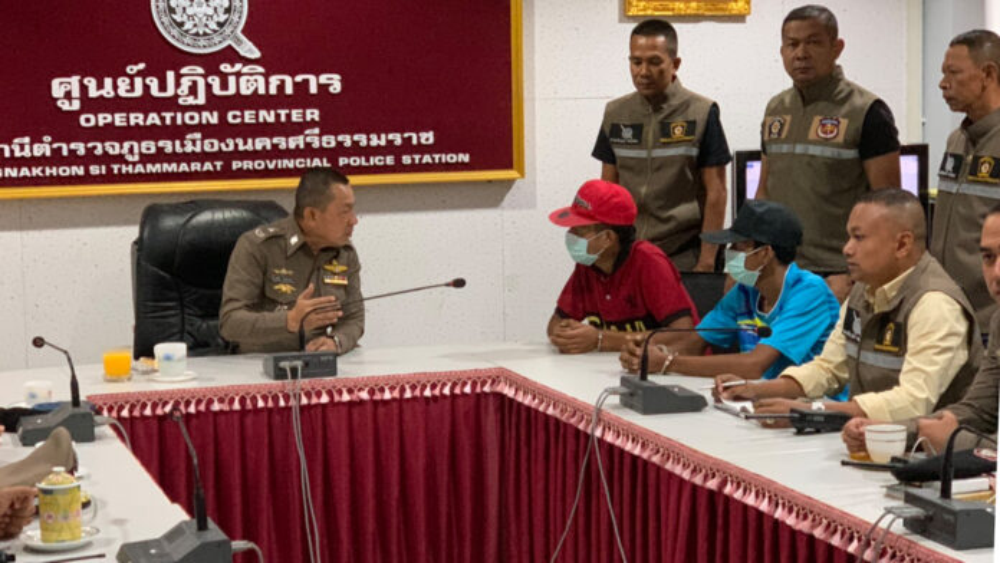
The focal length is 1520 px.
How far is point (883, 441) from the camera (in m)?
2.746
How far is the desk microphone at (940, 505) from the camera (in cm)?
229.5
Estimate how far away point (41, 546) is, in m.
2.424
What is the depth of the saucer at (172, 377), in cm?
397.5
